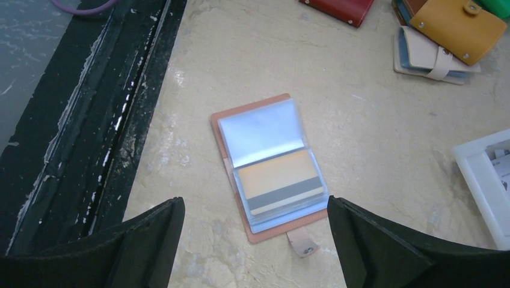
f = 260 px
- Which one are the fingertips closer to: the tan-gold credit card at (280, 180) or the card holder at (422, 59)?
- Closer one's the tan-gold credit card.
